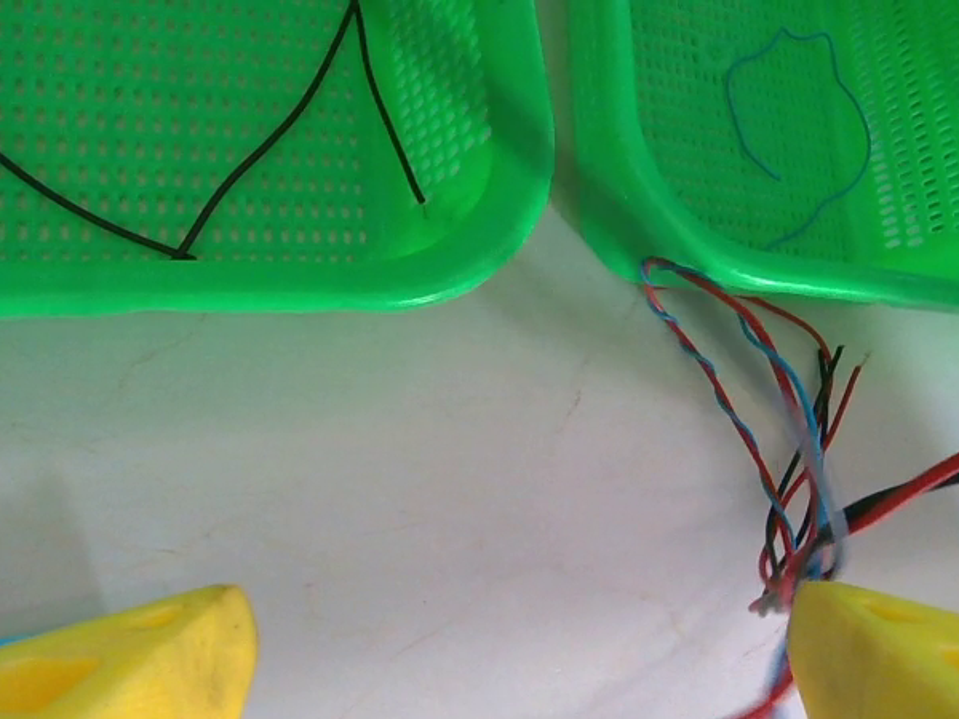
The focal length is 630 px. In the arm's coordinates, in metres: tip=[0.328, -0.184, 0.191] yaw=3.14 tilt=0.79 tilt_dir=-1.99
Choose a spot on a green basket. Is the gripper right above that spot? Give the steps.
Green basket: at (138, 103)
Where the gripper would land: (357, 577)
Gap right in the picture ≈ -0.099 m
Gap up in the picture ≈ 0.188 m
Picture right, in the arm's axes = (cos(yaw), sin(yaw)) = (cos(3.14), sin(3.14)) = (-1.000, 0.002)
Picture up, in the arm's axes = (-sin(yaw), cos(yaw)) = (-0.002, -1.000)
Move = gap right × picture right + gap up × picture up = -0.099 × (-1.000, 0.002) + 0.188 × (-0.002, -1.000) = (0.099, -0.188) m
Target = tip + move = (0.328, -0.184) + (0.099, -0.188) = (0.427, -0.372) m
Distance to move = √(0.099² + (-0.188)²) = 0.212 m
Lined up (within 0.02 m)? 0.212 ≥ 0.02, so no
